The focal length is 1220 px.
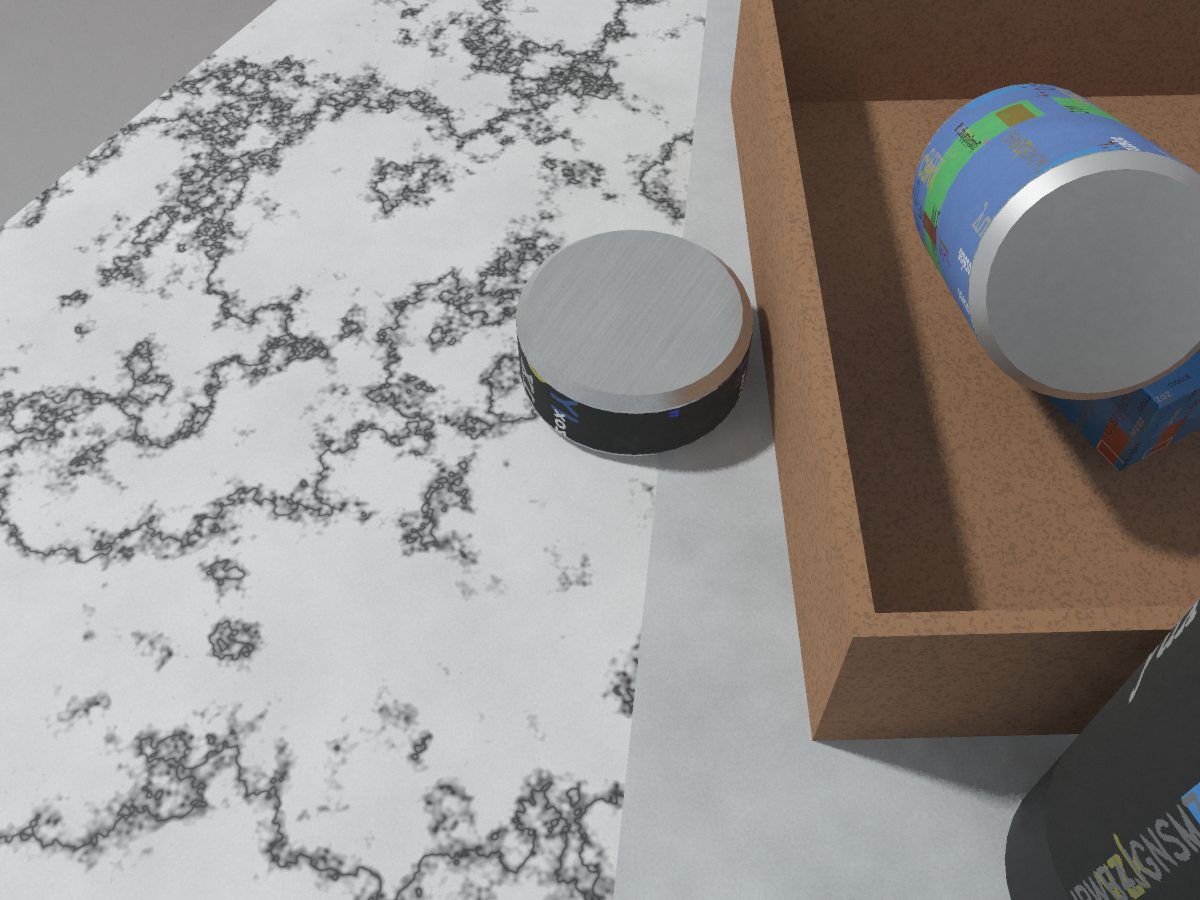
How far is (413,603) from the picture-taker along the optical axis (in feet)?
1.339

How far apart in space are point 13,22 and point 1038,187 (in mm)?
2038

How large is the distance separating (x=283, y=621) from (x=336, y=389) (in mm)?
96

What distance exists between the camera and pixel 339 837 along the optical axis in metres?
0.365

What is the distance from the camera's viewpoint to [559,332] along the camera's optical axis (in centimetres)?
42.8

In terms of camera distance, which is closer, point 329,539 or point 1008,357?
point 1008,357

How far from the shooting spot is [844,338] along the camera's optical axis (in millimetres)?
467

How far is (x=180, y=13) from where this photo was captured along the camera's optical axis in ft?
6.469

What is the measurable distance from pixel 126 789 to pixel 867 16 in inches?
15.93

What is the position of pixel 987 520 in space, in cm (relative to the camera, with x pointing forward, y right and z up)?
(42.2, 13.4, -2.4)

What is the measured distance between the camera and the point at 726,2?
0.587 meters

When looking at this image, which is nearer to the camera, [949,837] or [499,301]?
[949,837]

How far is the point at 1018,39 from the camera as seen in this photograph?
51.7 centimetres

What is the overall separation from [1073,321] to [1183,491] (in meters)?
0.118

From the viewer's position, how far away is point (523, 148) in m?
0.531

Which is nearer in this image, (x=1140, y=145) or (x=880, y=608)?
(x=1140, y=145)

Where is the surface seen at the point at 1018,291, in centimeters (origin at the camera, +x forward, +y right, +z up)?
(34.5, 11.9, 4.5)
